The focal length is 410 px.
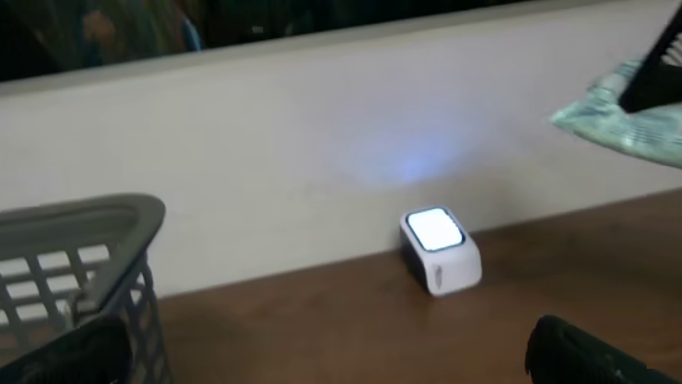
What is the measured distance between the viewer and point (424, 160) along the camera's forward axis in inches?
27.05

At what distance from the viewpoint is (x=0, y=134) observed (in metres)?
0.550

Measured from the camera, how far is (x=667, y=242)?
0.667 meters

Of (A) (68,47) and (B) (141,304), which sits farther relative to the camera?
(A) (68,47)

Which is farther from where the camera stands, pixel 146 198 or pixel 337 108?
pixel 337 108

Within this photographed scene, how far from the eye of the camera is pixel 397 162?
26.75 inches

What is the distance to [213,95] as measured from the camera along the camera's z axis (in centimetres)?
58.9

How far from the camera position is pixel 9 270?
33.4cm

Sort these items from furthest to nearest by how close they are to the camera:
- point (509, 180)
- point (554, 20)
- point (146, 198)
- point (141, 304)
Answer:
1. point (509, 180)
2. point (554, 20)
3. point (146, 198)
4. point (141, 304)

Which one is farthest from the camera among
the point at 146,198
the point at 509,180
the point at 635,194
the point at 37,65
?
the point at 635,194

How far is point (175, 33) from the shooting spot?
594 mm

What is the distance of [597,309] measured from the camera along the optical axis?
0.546m

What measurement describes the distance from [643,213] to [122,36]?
919 mm

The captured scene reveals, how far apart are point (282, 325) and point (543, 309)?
35.4cm

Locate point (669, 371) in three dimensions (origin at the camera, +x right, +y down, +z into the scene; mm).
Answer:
(352, 193, 450)

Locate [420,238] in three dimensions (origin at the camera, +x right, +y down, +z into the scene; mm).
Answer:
(118, 70, 619)

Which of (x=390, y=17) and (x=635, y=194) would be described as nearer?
(x=390, y=17)

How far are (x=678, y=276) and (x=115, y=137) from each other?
0.827 metres

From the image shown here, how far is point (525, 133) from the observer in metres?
0.708

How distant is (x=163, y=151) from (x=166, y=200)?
0.078 meters

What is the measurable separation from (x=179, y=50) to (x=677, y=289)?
778mm

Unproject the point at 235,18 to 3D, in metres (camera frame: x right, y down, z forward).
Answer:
(-0.157, -0.258, 0.605)

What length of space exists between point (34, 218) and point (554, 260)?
67.6cm
